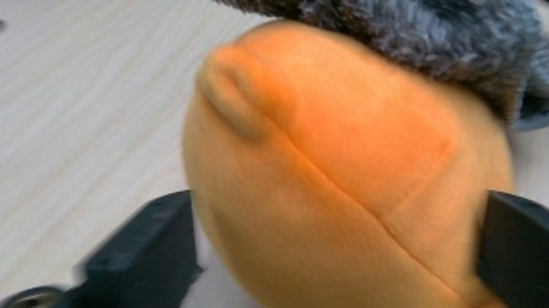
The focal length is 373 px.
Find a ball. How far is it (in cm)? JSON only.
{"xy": [344, 204], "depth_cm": 9.2}
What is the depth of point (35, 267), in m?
0.180
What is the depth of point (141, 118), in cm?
25.0
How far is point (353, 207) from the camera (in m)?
0.092
